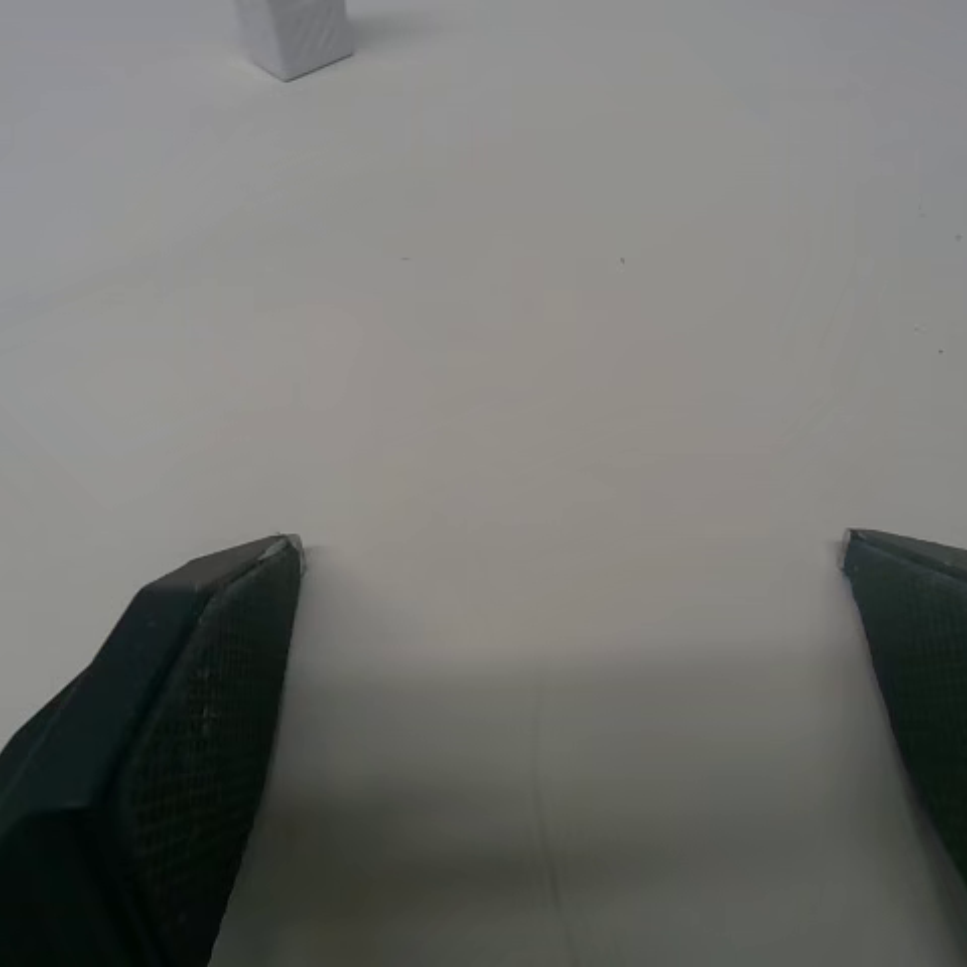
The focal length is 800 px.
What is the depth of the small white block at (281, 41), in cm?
18.4
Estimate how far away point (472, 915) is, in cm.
8.0
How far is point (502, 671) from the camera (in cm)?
9.4
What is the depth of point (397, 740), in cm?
9.0
